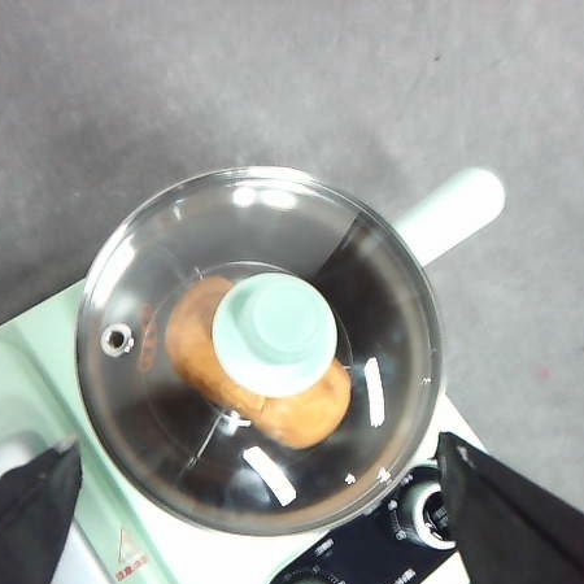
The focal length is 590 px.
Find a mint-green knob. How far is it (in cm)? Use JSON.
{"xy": [274, 330], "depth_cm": 20.9}
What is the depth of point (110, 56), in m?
0.432
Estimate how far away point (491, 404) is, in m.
0.412
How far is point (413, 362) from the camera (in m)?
0.255
